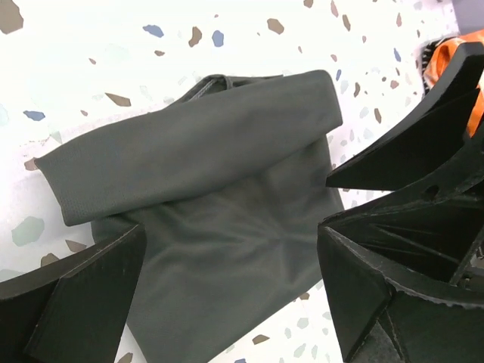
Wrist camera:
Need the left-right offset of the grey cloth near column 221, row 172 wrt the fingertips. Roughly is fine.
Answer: 1 centimetre left
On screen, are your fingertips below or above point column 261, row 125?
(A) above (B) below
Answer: B
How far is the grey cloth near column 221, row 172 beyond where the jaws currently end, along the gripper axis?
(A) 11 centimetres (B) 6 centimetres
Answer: B
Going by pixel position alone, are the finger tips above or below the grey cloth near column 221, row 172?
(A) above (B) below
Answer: B
